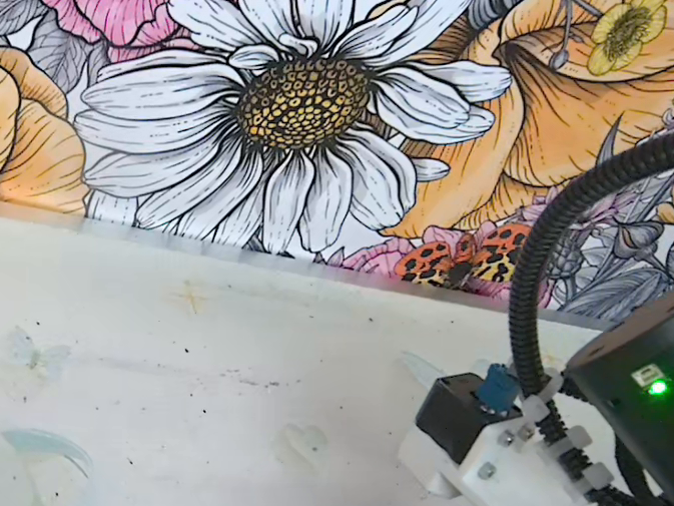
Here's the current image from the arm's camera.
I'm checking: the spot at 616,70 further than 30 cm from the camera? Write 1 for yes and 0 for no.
1
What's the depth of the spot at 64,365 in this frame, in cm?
41 cm
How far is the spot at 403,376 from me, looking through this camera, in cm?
60 cm
